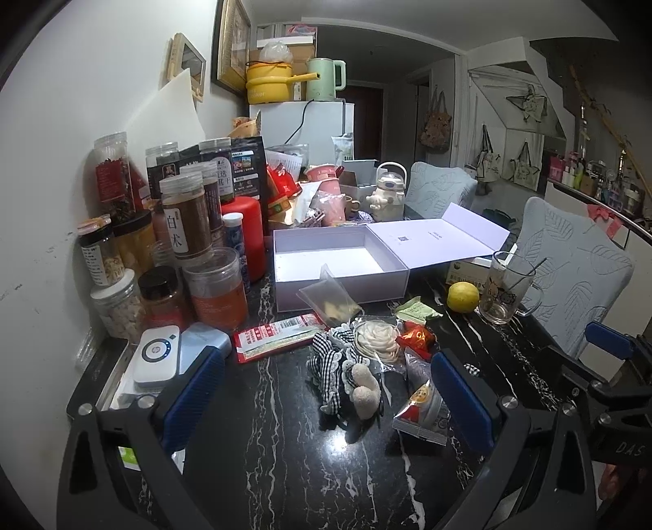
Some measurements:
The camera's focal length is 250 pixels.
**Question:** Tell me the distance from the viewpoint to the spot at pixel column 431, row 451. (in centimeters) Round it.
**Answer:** 20

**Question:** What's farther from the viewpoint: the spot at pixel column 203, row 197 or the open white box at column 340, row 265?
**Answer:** open white box at column 340, row 265

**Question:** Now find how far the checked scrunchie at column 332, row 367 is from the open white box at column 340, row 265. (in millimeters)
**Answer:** 313

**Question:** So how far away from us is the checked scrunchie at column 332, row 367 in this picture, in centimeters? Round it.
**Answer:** 24

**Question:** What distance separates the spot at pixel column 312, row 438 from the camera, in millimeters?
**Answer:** 221

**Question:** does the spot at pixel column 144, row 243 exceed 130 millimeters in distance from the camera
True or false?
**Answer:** True.

